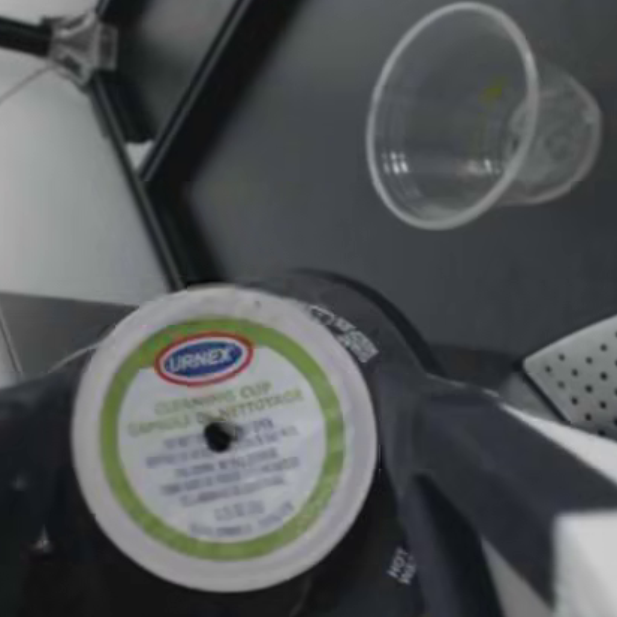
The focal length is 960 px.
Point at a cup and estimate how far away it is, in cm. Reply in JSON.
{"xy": [478, 125], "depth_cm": 45.9}
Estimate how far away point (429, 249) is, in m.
0.484
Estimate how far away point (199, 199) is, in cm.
65.6
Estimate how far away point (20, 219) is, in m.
0.689
